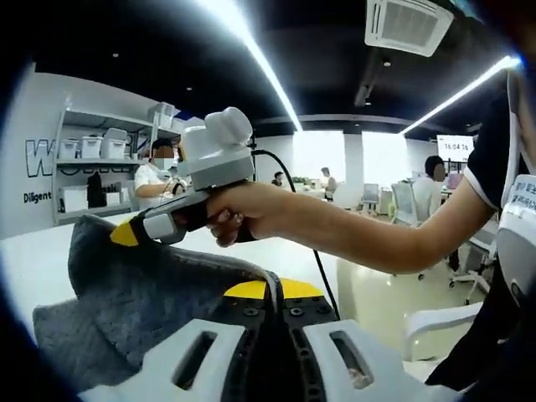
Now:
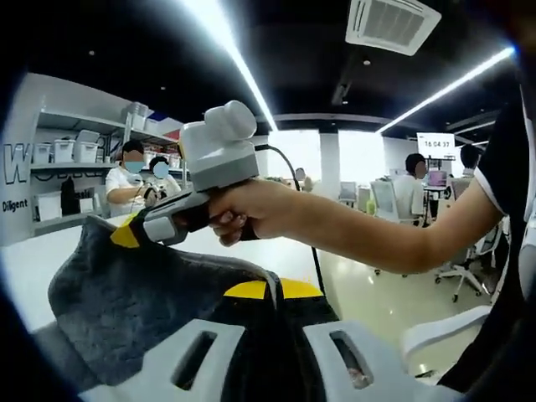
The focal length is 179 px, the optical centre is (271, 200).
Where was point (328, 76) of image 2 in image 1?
[351, 77]
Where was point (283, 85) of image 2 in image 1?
[307, 86]
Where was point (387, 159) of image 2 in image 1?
[410, 161]
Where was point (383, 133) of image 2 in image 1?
[405, 135]
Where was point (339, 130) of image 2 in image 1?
[363, 131]
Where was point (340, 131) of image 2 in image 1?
[364, 132]
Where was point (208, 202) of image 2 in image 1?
moved
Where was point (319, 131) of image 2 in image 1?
[343, 132]
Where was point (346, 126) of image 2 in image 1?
[369, 127]
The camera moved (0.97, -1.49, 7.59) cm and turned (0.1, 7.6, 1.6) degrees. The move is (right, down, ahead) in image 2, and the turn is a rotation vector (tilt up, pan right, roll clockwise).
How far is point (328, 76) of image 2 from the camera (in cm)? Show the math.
Match in image 1: (351, 77)
Lens distortion: too large to triangulate
Estimated depth ≈ 295.1 cm
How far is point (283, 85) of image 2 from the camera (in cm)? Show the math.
Match in image 1: (307, 86)
Lens distortion: too large to triangulate
Estimated depth ≈ 338.7 cm
